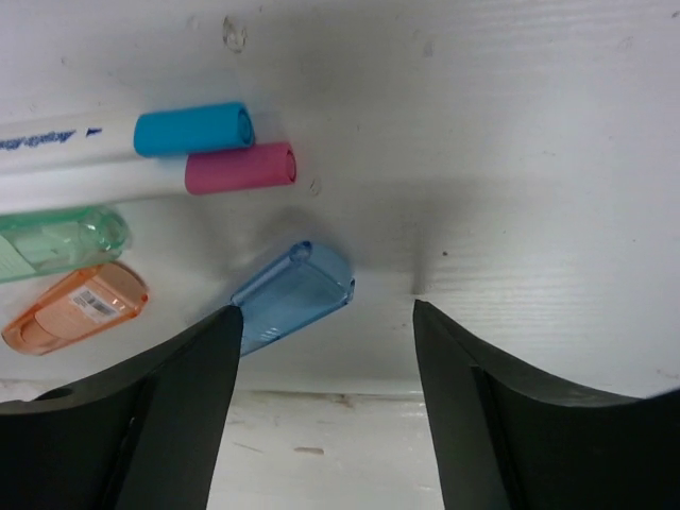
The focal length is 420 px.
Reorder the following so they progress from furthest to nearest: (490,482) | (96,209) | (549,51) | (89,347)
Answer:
(89,347), (96,209), (549,51), (490,482)

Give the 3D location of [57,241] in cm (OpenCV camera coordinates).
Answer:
(-9.7, -0.6, 14.2)

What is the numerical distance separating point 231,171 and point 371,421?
149mm

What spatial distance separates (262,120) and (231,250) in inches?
2.01

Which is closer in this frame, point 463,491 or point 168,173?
point 463,491

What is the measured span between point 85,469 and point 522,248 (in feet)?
0.408

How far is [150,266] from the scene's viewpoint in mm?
158

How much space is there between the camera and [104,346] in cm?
19.8

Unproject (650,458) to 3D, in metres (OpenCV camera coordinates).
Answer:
(0.029, 0.019, 0.040)

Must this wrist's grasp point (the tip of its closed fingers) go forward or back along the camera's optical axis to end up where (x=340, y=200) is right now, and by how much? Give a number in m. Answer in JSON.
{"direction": "back", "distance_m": 0.020}

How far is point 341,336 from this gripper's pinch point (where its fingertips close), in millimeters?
28

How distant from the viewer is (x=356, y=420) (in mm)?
212

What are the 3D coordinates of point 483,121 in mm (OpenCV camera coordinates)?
(37, -35, 109)

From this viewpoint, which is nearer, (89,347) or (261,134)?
(261,134)

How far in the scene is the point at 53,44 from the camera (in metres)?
0.107

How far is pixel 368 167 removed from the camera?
0.121 m

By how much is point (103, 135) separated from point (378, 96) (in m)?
0.077

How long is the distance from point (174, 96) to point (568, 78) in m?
0.100

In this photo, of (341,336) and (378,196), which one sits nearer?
(378,196)

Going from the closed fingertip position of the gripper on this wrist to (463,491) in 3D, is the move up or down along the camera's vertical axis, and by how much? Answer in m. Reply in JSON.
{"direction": "down", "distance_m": 0.031}

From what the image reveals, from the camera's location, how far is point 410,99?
10.7cm

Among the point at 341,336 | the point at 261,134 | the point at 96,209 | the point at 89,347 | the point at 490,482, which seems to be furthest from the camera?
the point at 89,347

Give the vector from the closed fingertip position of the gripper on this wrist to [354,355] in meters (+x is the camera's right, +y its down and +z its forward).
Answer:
(0.010, 0.023, 0.031)

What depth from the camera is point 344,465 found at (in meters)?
0.248

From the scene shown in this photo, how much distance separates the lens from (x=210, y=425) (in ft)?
0.371

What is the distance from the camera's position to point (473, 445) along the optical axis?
8.2 cm

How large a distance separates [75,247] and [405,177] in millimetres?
113
